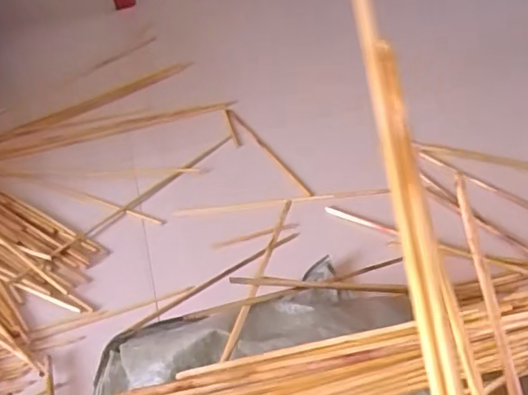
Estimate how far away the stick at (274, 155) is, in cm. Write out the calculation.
Edge pixels: (231, 111), (312, 196)
Real span ≈ 28.2 cm
Apparent span = √((312 - 231)² + (196 - 111)²) = 117 px
Focal length ≈ 540 px
Depth = focal length × real span / apparent span = 540 × 28.2 / 117 = 130.2 cm
